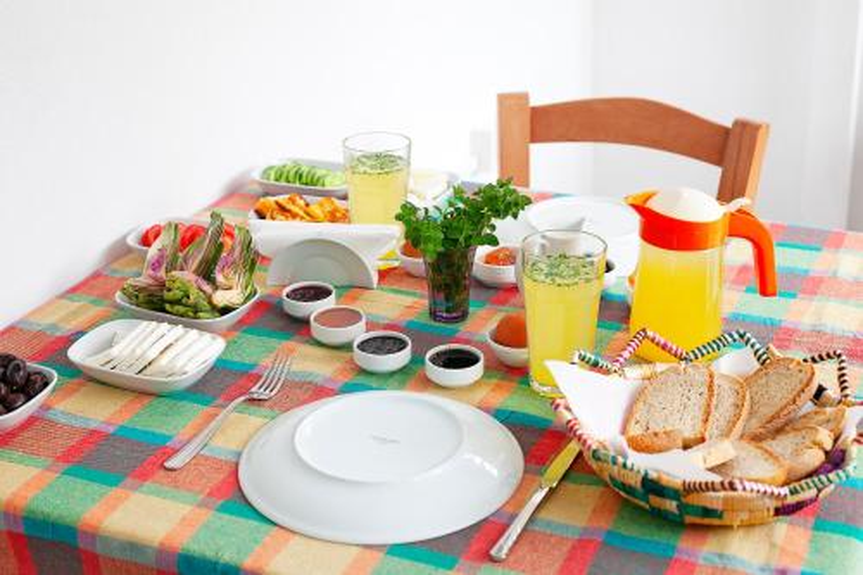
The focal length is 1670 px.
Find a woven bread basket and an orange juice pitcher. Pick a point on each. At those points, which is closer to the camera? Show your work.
Woven bread basket: at (708, 492), depth ≈ 140.4 cm
Orange juice pitcher: at (689, 265), depth ≈ 167.8 cm
Comparison: 140.4 < 167.8
Closer: woven bread basket
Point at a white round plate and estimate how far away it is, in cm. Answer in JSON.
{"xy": [380, 468], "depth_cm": 151.7}
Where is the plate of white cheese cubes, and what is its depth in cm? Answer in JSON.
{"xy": [145, 354], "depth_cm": 169.7}
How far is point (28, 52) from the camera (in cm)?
184.9
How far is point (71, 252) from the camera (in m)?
1.958
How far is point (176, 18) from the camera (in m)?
2.074
